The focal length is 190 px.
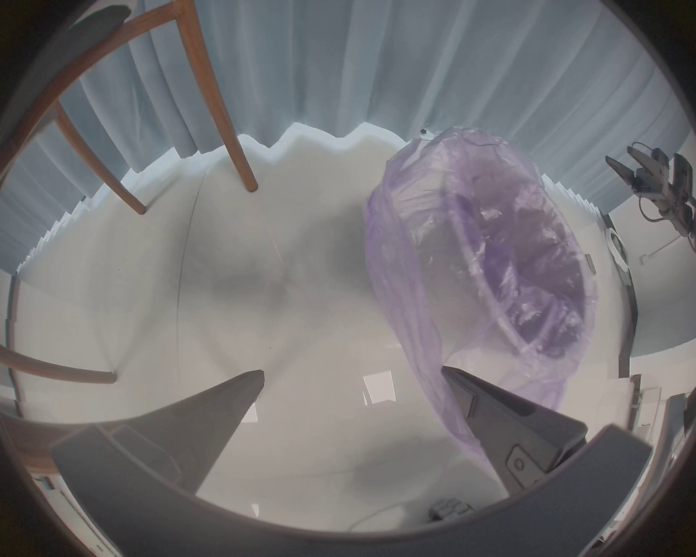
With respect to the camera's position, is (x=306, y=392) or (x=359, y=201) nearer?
(x=306, y=392)

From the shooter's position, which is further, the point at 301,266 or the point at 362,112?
the point at 362,112

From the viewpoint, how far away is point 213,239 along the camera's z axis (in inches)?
13.14

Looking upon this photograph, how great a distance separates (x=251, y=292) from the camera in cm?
31.7

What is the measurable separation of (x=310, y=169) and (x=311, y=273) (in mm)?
267

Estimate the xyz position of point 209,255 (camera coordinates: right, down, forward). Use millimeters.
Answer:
(-278, -48, 324)

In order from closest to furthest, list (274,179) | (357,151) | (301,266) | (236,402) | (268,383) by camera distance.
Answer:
(236,402) < (268,383) < (301,266) < (274,179) < (357,151)

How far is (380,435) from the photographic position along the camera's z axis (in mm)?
265

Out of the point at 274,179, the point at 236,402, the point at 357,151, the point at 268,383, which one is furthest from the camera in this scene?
the point at 357,151

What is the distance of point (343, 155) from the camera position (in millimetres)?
441

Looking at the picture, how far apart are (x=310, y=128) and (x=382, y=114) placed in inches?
8.42

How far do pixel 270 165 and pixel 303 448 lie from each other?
602mm

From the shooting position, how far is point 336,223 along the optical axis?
0.378 meters

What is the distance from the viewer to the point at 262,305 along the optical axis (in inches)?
12.31

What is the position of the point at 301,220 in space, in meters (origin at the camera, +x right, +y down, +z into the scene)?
(-0.096, -0.121, 0.370)

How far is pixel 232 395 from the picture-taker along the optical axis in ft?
0.206

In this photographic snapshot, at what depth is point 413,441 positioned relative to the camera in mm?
264

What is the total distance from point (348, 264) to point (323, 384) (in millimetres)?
218

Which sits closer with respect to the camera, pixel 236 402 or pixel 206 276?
pixel 236 402

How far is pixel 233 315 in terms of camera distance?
0.987 feet

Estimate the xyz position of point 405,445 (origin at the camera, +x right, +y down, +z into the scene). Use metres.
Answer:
(0.102, 0.299, 0.260)

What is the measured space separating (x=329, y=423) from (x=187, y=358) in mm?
282

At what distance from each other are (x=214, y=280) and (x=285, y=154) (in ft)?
1.170
